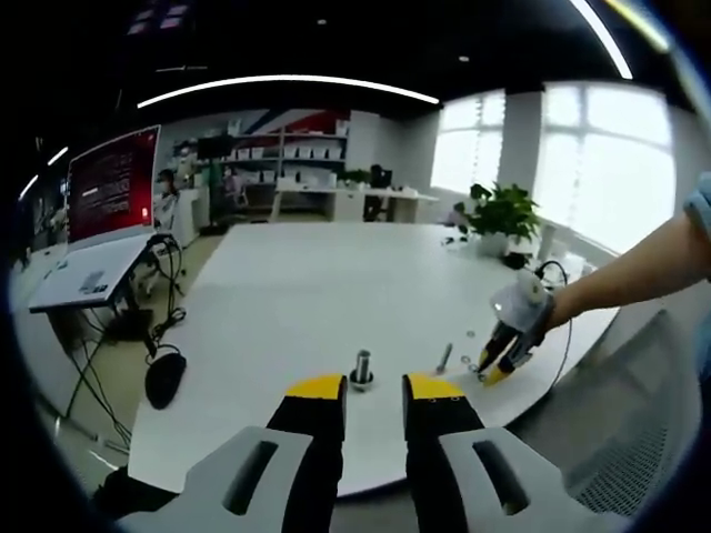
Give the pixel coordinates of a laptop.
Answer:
(111, 189)

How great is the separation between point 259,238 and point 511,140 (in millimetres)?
3293

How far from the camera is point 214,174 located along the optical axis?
10.225ft

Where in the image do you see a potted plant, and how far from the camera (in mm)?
(506,211), 896 mm

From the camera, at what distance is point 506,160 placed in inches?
102.61

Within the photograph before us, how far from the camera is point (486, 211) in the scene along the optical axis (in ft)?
3.163

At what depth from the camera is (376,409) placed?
29.7 cm

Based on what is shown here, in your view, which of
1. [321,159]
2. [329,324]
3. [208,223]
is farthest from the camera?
[321,159]

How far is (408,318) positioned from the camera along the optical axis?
0.517 m

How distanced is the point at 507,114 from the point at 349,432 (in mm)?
3806

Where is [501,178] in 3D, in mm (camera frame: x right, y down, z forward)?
(1843, -1298, 2738)

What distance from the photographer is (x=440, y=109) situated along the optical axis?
13.020 ft

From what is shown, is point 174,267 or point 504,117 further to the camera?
point 504,117

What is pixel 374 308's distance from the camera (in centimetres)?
54.4

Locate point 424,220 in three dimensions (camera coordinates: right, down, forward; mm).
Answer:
(931, -854, 3846)

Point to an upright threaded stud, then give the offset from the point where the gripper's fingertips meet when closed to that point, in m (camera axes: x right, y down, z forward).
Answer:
(362, 368), offset (-0.008, 0.089, 0.192)

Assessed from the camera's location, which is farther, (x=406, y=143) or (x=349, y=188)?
(x=406, y=143)

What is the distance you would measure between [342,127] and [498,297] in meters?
6.005

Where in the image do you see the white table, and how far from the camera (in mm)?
(311,289), 593 mm

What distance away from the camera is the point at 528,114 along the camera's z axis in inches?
80.42

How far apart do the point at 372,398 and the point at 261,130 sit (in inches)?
234.57

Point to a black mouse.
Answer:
(164, 378)
